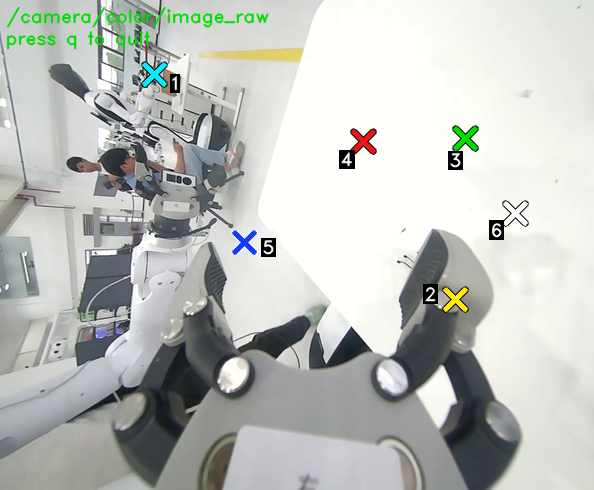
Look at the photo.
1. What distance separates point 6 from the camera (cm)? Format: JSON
{"answer_cm": 23.6}
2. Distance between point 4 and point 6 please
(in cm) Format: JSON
{"answer_cm": 25.6}
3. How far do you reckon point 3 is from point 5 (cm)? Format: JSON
{"answer_cm": 230.4}
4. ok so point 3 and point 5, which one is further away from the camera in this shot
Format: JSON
{"answer": "point 5"}
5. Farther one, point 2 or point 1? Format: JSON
{"answer": "point 1"}
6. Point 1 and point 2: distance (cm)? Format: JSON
{"answer_cm": 323.8}
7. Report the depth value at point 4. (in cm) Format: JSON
{"answer_cm": 39.4}
